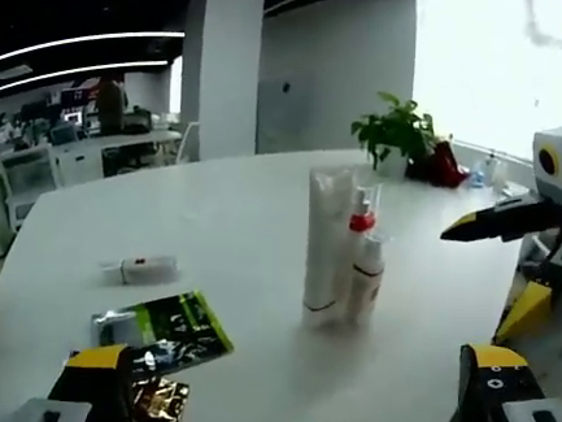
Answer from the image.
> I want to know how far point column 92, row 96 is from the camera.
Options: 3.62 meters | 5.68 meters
3.62 meters
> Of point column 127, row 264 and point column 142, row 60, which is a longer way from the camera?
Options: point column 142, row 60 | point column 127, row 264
point column 142, row 60
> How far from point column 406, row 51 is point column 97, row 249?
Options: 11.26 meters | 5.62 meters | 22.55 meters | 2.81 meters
2.81 meters
